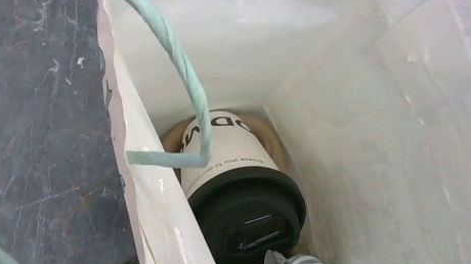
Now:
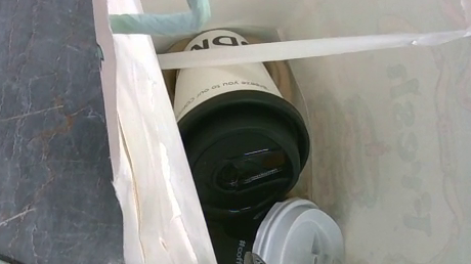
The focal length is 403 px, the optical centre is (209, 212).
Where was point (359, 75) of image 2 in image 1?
[338, 147]
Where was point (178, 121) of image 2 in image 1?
[189, 200]
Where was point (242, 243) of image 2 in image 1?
out of view
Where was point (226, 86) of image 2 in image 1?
[228, 164]
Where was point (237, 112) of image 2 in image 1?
[235, 188]
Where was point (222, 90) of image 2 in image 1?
[225, 168]
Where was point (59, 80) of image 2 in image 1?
[75, 165]
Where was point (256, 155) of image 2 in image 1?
[256, 223]
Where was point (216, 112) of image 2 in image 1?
[217, 190]
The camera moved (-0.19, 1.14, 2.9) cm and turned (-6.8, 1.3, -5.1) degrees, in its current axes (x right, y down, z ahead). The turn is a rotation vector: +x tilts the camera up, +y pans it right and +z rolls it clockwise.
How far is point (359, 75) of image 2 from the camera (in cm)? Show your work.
Match in image 1: (338, 147)
Lens distortion: small
With the camera's turn undone = (338, 147) rotated by (6.8, -1.3, 5.1) degrees = (339, 109)
Shift in y = 109 - 75 = 34 px
Pixels from centre = 109 - 212 = -103 px
Depth = (focal length · move down - pixels from centre · move ahead) / shift = (403 · 1.14 - (-103) · 2.9) / 34 = (459.42 - (-298.7)) / 34 = 758.12 / 34 = 22.3 cm
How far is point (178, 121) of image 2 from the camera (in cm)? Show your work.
Match in image 1: (189, 200)
Lens distortion: small
With the camera's turn undone = (189, 200) rotated by (6.8, -1.3, 5.1) degrees = (183, 150)
Shift in y = 150 - 121 = 29 px
Pixels from centre = 150 - 212 = -62 px
Depth = (focal length · move down - pixels from centre · move ahead) / shift = (403 · 1.14 - (-62) · 2.9) / 29 = (459.42 - (-179.8)) / 29 = 639.22 / 29 = 22.0 cm
